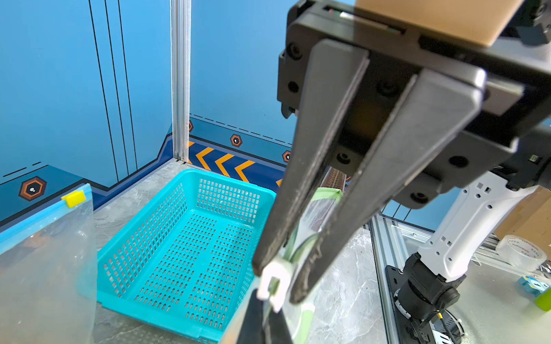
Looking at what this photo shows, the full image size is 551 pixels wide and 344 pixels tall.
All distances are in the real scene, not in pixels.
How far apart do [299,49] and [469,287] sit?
80.6 centimetres

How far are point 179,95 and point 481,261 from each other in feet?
3.55

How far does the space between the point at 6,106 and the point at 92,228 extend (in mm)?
338

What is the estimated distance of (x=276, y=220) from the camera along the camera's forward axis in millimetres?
76

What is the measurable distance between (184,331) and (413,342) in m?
0.44

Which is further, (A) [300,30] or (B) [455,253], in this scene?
(B) [455,253]

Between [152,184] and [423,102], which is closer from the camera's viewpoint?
[423,102]

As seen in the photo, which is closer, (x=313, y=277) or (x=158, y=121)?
(x=313, y=277)

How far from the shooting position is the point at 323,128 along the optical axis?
8.1cm

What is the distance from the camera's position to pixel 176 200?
1.815 feet

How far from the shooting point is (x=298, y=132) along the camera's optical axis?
82mm

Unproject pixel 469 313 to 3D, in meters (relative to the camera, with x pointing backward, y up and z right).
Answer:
(-0.562, -0.315, 0.457)

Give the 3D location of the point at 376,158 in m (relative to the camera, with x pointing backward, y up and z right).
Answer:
(-0.076, 0.004, 0.033)

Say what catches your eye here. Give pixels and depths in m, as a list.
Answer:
- teal basket (187,246): 0.523 m
- white zipper slider (276,282): 0.080 m
- yellow slider (73,198): 0.190 m

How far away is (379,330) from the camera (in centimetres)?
47.1

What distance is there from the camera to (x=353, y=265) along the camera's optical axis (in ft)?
1.95

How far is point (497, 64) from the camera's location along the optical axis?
0.08 metres

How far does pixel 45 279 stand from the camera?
0.17 meters
